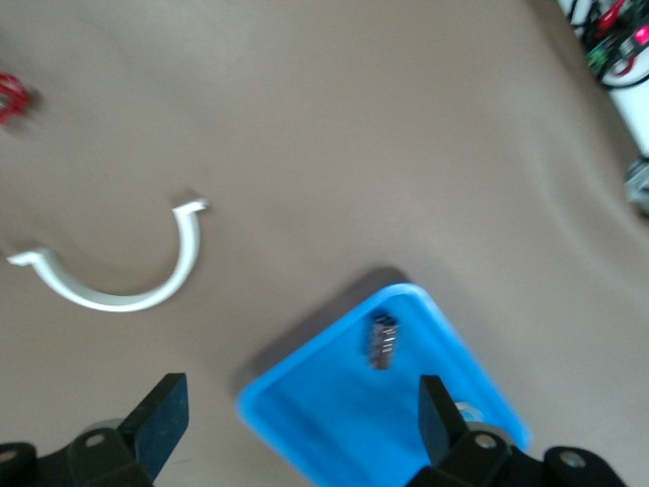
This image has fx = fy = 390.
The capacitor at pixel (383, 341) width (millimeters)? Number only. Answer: 31
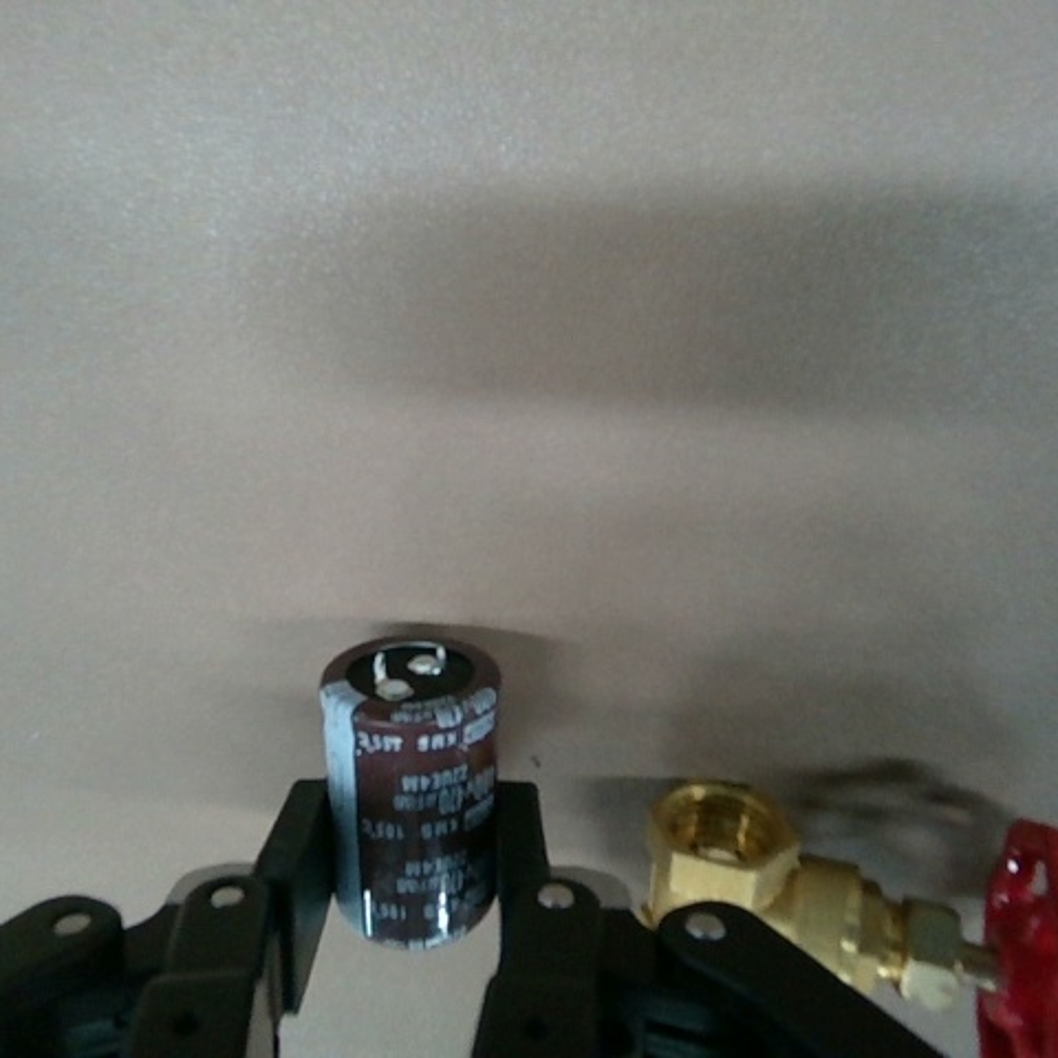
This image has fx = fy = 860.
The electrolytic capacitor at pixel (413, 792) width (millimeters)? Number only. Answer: 27
